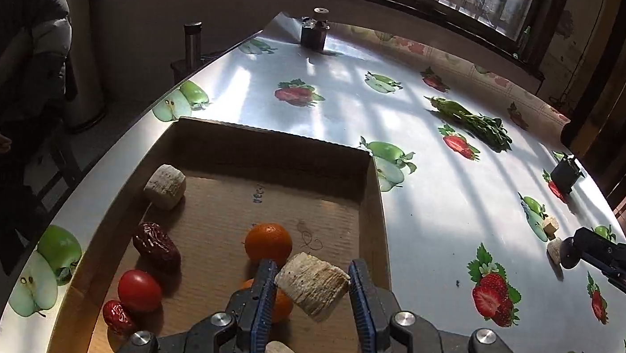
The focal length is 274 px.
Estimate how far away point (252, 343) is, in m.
0.070
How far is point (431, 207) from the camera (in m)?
0.276
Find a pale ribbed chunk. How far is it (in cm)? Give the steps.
Pixel: (312, 285)
Endpoints: (286, 262), (337, 303)
Span in pixels = sqrt((337 - 286)^2 + (303 - 262)^2) = 65 px
Real span ≈ 2.6 cm
Distance = focal length * real span / span in pixels = 274 * 2.6 / 65 = 11.0 cm
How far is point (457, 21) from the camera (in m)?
1.007
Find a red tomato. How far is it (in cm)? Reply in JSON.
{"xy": [139, 289], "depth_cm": 14.2}
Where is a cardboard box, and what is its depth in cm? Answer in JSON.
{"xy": [371, 215], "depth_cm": 22.4}
